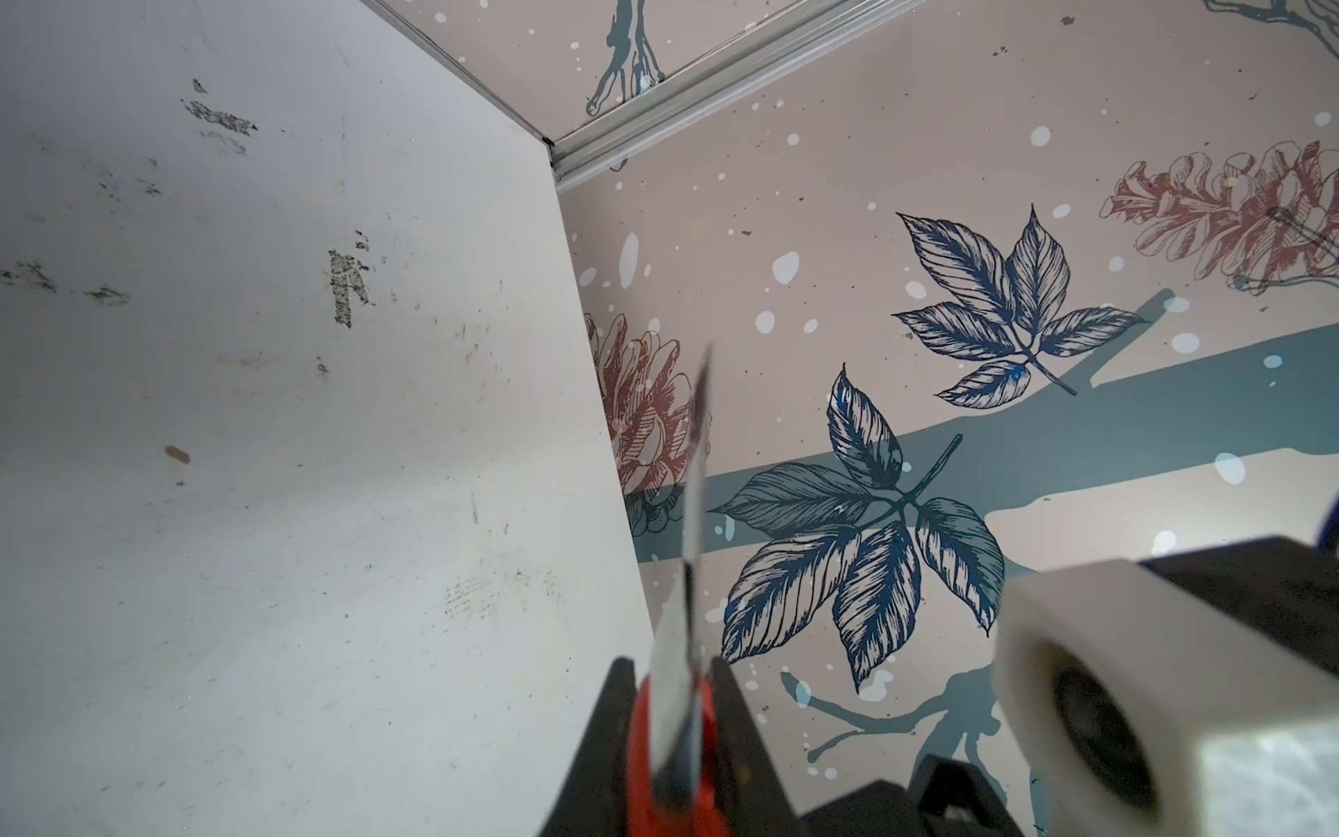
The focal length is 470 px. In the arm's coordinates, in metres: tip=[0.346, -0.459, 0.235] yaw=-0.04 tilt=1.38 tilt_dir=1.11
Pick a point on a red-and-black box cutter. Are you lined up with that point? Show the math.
Red-and-black box cutter: at (681, 717)
Spot straight below the gripper: (105, 732)
Error right in the image ≈ -0.016 m (measured parallel to the ground, though from here the point appears right of the landing spot)
Error up in the image ≈ -0.009 m (measured parallel to the ground, though from here the point appears above the landing spot)
Image right, in the arm's axes = (cos(yaw), sin(yaw)) = (cos(-0.04), sin(-0.04)) = (0.999, -0.040)
Image up, in the arm's axes = (-sin(yaw), cos(yaw)) = (0.040, 0.999)
Move = error right * image right + error up * image up = -0.016 * (0.999, -0.040) + (-0.009) * (0.040, 0.999) = (-0.016, -0.008) m
Target = tip + move = (0.346, -0.459) + (-0.016, -0.008) = (0.330, -0.467) m
Length of the move = sqrt((-0.016)^2 + (-0.008)^2) = 0.018 m
Lined up (within 0.02 m)? 0.018 < 0.02, so yes
